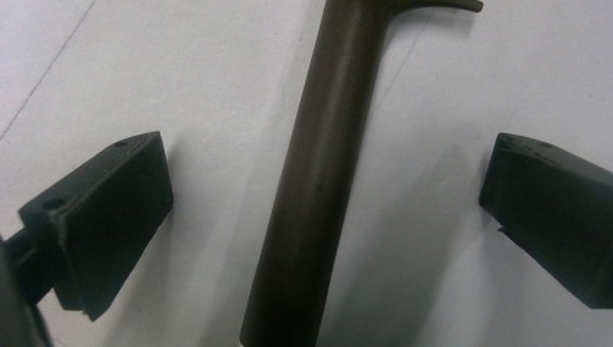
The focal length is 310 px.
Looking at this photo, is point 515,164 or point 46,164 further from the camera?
point 46,164

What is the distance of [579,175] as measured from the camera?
0.194ft

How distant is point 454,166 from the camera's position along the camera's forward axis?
0.319 feet

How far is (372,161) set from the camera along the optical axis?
97 mm

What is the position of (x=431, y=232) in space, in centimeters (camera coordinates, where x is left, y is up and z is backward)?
(-3.8, -1.8, -9.6)

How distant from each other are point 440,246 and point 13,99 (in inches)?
5.44

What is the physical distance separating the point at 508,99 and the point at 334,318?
0.286ft

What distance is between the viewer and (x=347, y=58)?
0.283 feet

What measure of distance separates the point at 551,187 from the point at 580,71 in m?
0.06

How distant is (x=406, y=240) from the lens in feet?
0.31

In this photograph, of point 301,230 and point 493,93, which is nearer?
point 301,230

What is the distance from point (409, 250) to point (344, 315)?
0.03m

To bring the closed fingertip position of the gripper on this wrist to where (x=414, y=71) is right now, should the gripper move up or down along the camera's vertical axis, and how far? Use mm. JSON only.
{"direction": "up", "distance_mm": 28}

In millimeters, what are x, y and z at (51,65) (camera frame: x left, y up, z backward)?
(79, 33, -96)

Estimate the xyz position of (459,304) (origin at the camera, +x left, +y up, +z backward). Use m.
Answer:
(-0.046, -0.040, -0.095)

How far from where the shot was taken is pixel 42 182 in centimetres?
9.4

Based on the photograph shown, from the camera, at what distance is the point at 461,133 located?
0.321 feet

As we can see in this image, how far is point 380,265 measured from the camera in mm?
95

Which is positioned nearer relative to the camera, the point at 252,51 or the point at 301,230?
the point at 301,230

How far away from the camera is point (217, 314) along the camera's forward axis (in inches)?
3.67

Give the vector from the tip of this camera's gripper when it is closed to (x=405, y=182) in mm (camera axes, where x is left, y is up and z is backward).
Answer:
(-26, -7, 11)

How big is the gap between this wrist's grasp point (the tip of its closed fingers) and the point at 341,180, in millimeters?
30

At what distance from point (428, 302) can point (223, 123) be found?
83 millimetres

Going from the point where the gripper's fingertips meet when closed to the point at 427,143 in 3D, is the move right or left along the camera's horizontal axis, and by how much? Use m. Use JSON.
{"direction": "right", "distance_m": 0.033}

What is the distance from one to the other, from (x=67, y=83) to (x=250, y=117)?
0.06 metres
